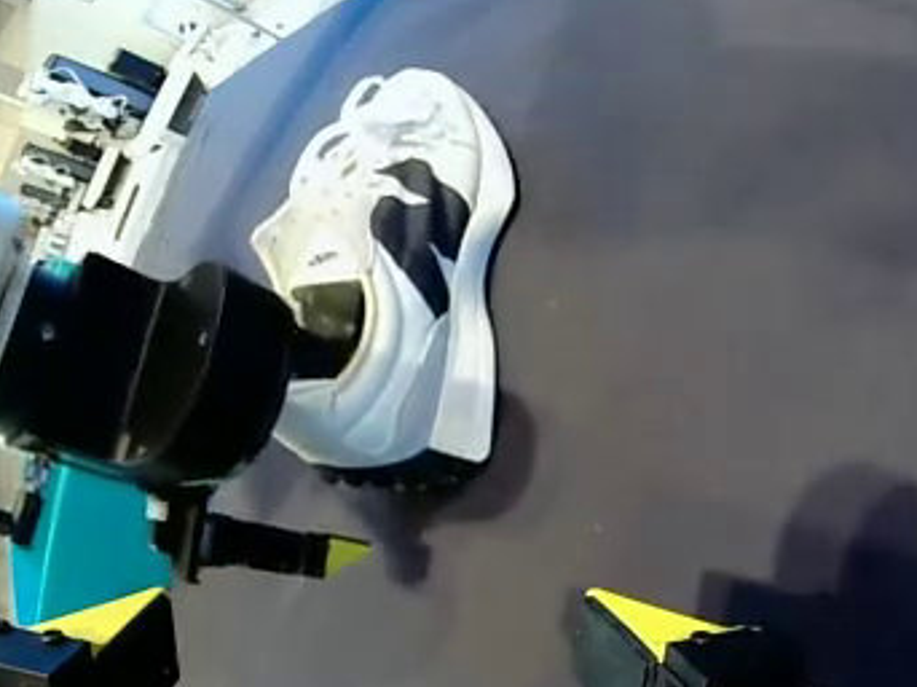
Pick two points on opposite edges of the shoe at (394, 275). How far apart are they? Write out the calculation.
True span ≈ 12.4 cm
Edges: (264, 262), (485, 284)
Span in pixels = √((485 − 264)² + (284 − 262)²) = 222 px
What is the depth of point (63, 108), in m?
3.447
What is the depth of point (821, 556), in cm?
15.7
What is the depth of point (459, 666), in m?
0.266
